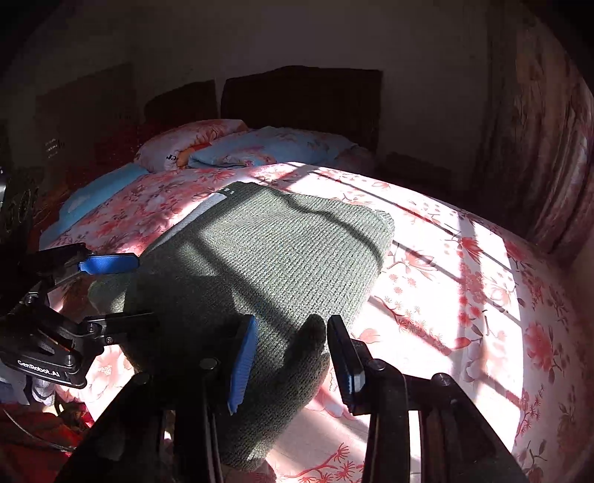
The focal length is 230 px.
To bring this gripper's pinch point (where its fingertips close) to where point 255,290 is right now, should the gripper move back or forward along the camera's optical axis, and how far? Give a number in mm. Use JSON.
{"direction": "forward", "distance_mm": 31}

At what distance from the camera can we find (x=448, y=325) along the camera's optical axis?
0.19m

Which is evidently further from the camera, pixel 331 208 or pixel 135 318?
pixel 331 208

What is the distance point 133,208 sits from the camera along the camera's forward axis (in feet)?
1.40

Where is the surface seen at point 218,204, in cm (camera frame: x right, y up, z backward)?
(-8.1, 6.0, -23.8)

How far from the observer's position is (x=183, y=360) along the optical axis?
0.12m

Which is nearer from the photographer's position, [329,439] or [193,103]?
[329,439]

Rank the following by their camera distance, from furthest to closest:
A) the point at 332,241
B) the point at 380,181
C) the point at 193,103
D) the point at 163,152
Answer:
the point at 193,103 → the point at 163,152 → the point at 380,181 → the point at 332,241

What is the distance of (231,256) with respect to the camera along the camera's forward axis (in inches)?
7.37

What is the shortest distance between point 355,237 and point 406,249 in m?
0.13

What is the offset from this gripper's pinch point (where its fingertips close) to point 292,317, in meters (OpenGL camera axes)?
(-0.001, -0.001, -0.013)

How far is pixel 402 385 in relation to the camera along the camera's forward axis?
6.2 cm

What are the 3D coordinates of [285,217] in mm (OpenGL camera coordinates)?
(-7, 41, -223)

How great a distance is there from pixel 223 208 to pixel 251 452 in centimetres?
21.8

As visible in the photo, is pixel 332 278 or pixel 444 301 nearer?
pixel 332 278

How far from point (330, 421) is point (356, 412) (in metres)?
0.10

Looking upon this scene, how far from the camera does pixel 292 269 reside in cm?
17.3

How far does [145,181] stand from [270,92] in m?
1.54

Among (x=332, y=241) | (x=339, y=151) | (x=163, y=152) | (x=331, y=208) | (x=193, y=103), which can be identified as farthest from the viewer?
(x=193, y=103)

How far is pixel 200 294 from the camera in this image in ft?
0.52

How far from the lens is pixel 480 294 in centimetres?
21.5

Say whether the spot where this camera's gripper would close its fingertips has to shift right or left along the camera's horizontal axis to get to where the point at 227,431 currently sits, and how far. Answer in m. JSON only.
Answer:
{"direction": "left", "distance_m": 0.034}

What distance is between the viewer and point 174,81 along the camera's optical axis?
194.7 centimetres

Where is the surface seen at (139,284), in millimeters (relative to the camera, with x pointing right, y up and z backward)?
(-135, -22, -168)

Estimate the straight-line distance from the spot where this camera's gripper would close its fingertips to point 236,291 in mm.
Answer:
53

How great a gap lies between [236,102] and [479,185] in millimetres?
2068

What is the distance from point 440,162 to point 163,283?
1713mm
